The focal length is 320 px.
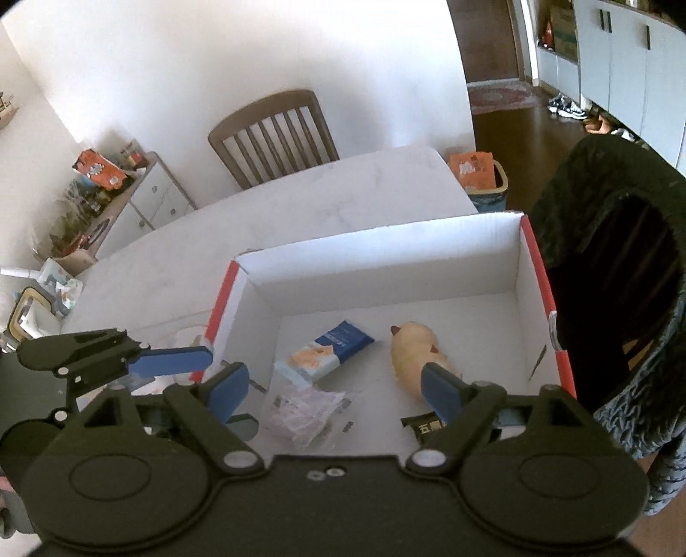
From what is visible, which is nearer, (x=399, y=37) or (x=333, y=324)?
(x=333, y=324)

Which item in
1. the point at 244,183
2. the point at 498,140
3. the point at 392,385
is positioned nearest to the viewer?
the point at 392,385

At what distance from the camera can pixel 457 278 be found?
0.295 metres

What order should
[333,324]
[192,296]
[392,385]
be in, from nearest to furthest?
[392,385], [333,324], [192,296]

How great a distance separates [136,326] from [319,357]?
0.413 meters

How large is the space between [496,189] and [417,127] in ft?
1.299

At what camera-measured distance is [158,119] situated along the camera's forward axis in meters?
1.018

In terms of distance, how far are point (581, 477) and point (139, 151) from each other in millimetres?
1533

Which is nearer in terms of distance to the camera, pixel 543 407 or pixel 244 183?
pixel 543 407

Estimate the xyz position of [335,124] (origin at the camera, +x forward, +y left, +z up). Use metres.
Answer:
(1.117, 0.006, 0.652)

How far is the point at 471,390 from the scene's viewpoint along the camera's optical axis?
89mm

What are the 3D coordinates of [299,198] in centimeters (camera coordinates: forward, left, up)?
(53.7, 6.4, 16.5)

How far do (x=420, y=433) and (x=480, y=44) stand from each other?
3.011 metres

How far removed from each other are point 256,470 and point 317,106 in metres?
1.159

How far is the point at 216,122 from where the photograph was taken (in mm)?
1072

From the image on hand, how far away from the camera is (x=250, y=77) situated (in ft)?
3.086

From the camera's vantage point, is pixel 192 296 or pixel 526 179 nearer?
pixel 192 296

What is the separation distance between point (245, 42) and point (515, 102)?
211.8 cm

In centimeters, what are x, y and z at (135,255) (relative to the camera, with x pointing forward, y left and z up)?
(67.6, 49.9, 9.3)

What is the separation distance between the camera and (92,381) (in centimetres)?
14.7

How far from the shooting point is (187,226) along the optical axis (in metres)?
0.642

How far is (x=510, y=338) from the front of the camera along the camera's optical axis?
27.2 cm

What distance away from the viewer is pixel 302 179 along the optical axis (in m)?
0.572
